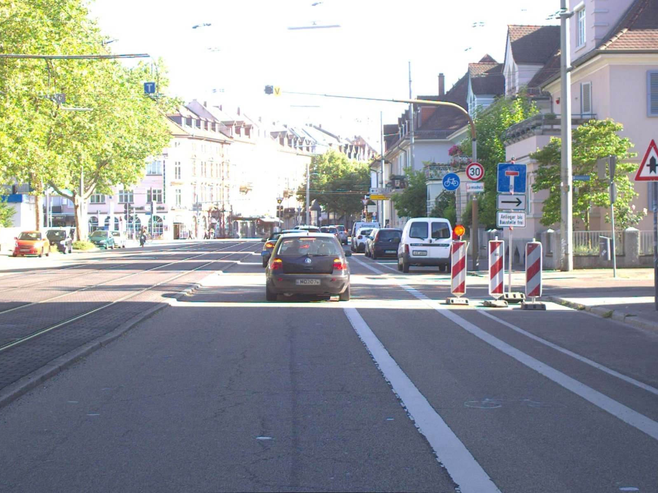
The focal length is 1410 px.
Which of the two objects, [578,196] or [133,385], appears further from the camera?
[578,196]

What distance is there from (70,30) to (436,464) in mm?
43217

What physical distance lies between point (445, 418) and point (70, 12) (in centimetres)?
4129

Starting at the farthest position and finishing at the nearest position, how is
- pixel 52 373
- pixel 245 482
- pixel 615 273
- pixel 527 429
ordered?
pixel 615 273 > pixel 52 373 > pixel 527 429 > pixel 245 482

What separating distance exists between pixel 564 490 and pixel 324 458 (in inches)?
66.4

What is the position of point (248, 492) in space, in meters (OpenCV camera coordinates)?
(-0.46, 1.41, 8.11)

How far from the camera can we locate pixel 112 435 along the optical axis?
1021 cm

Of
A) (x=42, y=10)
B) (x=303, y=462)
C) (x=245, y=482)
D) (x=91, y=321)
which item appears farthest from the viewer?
(x=42, y=10)

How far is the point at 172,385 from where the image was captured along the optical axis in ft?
44.3

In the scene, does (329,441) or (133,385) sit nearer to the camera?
(329,441)

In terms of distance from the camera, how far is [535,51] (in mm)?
68893

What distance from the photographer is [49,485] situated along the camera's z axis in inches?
327

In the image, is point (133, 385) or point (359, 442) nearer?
point (359, 442)

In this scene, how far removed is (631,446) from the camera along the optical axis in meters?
10.0

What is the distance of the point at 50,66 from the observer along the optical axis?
48950 mm

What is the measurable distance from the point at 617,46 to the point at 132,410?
36.9 metres

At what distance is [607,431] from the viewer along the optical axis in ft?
35.2

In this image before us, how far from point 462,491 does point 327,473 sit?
2.95ft

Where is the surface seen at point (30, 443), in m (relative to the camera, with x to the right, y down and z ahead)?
(-2.10, 1.38, 9.87)

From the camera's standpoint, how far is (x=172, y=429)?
34.6 feet

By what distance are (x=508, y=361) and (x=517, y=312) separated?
9.39 metres

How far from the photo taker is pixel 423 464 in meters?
9.09

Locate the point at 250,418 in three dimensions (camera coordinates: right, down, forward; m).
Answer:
(-0.63, 1.36, 11.17)
